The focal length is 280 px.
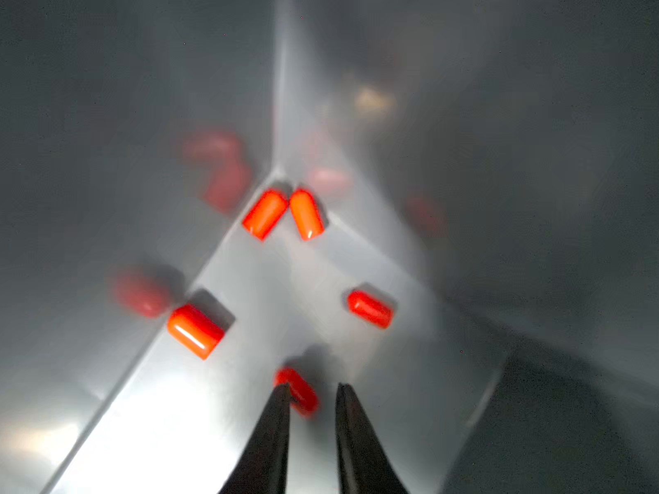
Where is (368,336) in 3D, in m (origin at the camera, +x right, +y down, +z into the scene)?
(0.015, 0.032, 0.109)

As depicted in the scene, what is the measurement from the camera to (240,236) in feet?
0.325

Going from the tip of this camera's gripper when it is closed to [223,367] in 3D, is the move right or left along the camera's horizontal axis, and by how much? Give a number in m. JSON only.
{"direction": "left", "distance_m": 0.032}

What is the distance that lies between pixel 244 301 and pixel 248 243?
0.063ft

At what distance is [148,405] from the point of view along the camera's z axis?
0.089 m

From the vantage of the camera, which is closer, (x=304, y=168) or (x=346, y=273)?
(x=304, y=168)

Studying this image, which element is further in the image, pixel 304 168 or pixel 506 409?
pixel 506 409

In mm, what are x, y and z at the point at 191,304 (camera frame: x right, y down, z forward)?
(-48, 19, 93)

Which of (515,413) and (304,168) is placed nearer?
(304,168)

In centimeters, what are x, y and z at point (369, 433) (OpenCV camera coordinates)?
(1.0, 4.5, 7.3)

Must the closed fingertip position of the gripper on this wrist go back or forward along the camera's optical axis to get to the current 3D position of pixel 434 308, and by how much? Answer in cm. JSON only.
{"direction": "forward", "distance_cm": 2.0}

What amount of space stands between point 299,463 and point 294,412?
0.038 metres

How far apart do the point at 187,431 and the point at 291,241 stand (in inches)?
2.74

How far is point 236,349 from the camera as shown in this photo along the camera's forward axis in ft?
0.311

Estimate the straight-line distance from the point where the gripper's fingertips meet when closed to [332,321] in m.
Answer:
0.025

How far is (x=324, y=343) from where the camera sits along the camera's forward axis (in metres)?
0.101

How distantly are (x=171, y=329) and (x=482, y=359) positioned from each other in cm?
12.0

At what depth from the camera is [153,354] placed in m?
0.091

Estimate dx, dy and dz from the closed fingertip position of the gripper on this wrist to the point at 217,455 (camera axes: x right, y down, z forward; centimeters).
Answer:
(-3.4, 1.7, -0.2)

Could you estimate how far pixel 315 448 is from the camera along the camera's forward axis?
0.103 meters

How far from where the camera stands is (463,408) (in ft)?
0.381

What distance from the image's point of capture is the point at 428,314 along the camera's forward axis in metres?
0.115

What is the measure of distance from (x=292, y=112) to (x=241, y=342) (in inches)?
2.79

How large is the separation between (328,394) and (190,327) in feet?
0.180

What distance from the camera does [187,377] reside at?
92 mm
